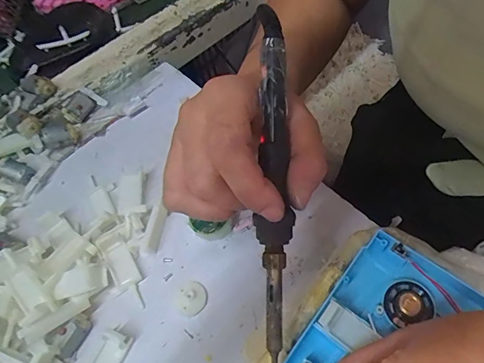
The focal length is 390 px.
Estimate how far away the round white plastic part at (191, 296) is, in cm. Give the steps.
Edge pixels: (203, 285), (179, 312)
True size ≈ 2.5 cm
Size in pixels = √((203 − 179)² + (312 − 285)²) = 36 px
Depth = focal length × true size / size in pixels = 390 × 2.5 / 36 = 27.1 cm
